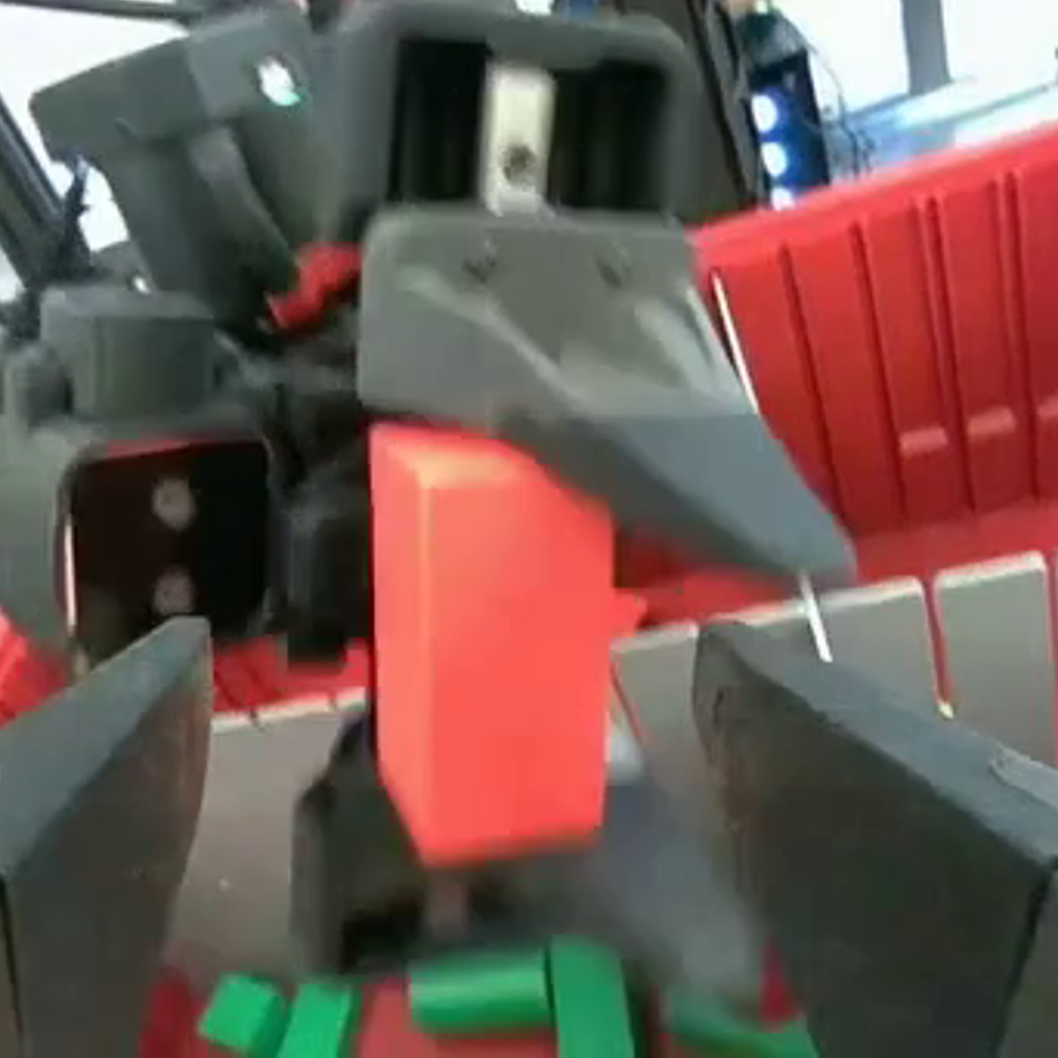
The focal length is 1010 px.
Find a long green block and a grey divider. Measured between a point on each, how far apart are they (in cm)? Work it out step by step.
Long green block: at (481, 994), depth ≈ 39.3 cm
Grey divider: at (994, 620), depth ≈ 27.1 cm
Offset in the image plane ≈ 20.6 cm
Depth offset = 39.3 − 27.1 = 12.2 cm
Distance = √(offset in the image plane² + depth offset²) = √(20.6² + 12.2²) = 23.9 cm
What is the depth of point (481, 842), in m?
0.152
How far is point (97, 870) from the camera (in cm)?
7.3
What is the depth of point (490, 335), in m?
0.154
